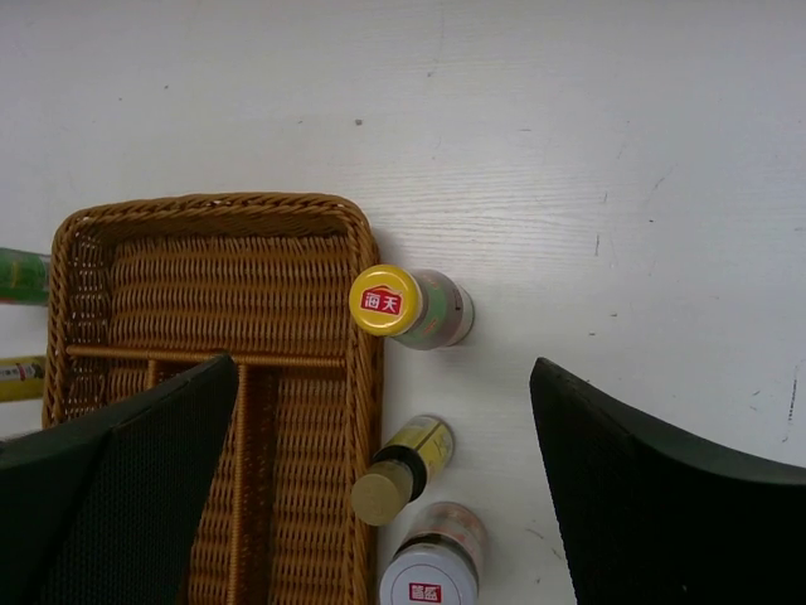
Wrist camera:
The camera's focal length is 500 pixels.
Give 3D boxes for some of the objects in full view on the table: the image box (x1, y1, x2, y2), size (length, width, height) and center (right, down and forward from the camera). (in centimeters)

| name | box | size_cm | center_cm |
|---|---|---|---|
| small bottle with gold cap | [349, 265, 474, 350] | [4.4, 4.1, 18.8] | [2.0, 0.8, 31.4] |
| small bottle with gold cap | [351, 416, 455, 526] | [3.8, 3.6, 15.1] | [1.0, 10.3, 32.9] |

